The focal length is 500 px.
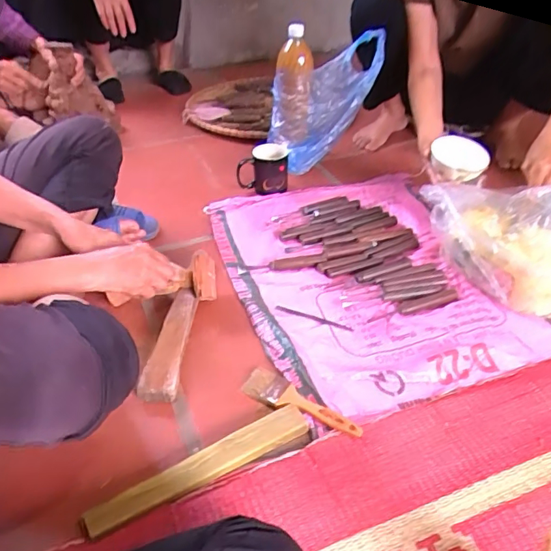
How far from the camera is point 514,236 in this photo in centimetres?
79.4

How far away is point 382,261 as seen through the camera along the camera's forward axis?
0.911 meters

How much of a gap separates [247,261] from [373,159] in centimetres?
49.9

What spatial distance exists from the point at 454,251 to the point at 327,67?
46.1 cm

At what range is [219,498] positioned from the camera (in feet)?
1.929

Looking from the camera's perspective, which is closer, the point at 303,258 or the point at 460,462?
the point at 460,462

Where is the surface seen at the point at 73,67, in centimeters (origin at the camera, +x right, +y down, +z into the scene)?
(-46.8, -48.3, 115.9)

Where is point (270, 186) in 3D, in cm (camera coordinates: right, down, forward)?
(-1.1, -19.4, 109.0)

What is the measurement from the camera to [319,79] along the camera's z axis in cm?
103.5

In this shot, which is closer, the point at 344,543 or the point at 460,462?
the point at 344,543

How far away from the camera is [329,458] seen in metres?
0.619

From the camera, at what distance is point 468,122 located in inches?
49.17

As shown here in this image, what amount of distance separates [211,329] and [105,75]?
1014mm

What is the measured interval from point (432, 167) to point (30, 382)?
747 mm

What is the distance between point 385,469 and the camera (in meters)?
0.610

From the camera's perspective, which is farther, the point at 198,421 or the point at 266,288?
the point at 266,288

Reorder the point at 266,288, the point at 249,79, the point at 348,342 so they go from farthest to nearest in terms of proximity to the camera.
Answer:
the point at 249,79 → the point at 266,288 → the point at 348,342

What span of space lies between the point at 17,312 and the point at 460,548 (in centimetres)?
53.3

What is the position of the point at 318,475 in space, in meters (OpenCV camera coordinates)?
(0.052, 0.242, 0.605)

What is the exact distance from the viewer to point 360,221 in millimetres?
1013

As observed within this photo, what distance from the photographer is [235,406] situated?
2.264 ft

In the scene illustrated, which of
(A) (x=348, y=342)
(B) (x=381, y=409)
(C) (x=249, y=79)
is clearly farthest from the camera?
(C) (x=249, y=79)

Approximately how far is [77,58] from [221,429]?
36.55 inches
